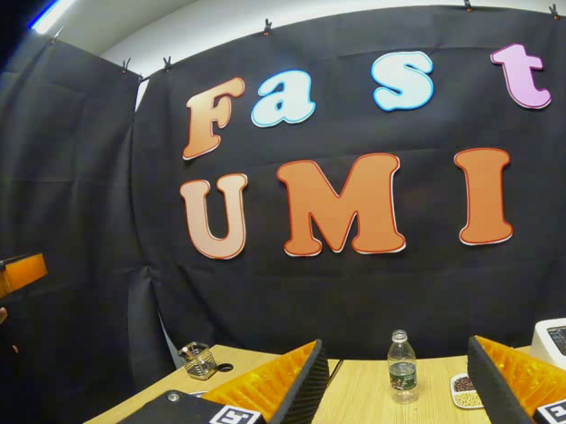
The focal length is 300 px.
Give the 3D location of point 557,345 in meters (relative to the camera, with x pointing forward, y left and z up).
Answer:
(0.298, -0.470, -0.295)

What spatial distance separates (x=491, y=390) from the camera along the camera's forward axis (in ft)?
0.245

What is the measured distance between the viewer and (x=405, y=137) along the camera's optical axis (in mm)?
727

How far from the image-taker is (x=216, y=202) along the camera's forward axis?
992mm

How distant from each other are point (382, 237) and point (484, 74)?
2.131 feet

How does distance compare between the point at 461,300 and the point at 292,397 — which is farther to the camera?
the point at 461,300

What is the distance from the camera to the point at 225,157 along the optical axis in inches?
38.60

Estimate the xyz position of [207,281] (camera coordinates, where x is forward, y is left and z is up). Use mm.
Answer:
(1031, 296, -279)

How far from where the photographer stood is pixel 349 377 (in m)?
0.653

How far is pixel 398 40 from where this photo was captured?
743mm

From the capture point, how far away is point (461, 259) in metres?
0.666

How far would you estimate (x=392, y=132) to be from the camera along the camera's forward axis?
74.3 cm

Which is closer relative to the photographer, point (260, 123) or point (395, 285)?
point (395, 285)

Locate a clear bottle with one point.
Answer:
(402, 366)

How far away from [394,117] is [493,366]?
79.5 centimetres

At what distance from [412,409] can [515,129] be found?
885 mm

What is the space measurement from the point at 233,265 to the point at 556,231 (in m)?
1.027

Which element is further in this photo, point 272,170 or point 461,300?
point 272,170
